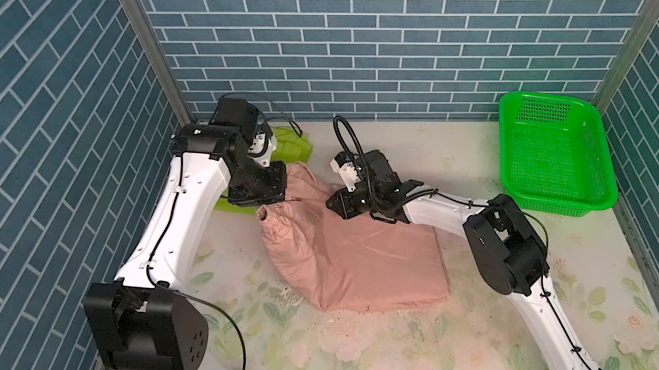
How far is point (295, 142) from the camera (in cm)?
115.2
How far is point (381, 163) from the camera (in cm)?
85.1
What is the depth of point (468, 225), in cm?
63.0
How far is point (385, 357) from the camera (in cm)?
82.9
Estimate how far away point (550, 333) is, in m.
0.639
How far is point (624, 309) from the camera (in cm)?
88.9
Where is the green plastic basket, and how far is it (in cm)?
(556, 151), 118.2 cm
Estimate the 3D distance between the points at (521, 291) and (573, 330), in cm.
12.3
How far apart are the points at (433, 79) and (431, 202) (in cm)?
52.5
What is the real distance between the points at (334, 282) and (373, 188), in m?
0.228
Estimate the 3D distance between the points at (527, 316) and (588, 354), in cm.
11.8
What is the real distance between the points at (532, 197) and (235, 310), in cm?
70.3
